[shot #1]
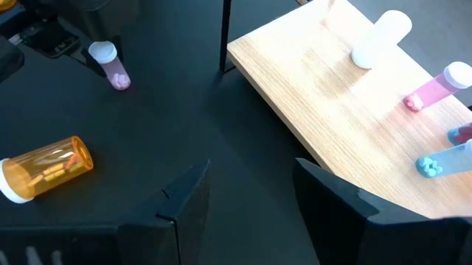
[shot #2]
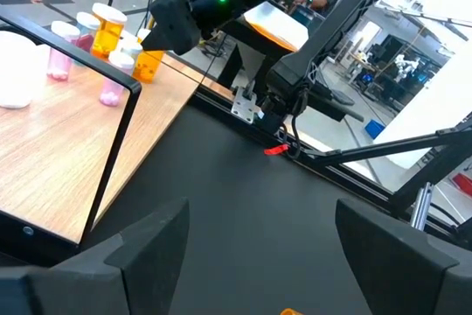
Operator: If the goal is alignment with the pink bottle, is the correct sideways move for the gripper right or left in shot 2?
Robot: left
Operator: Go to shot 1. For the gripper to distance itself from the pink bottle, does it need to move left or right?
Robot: left
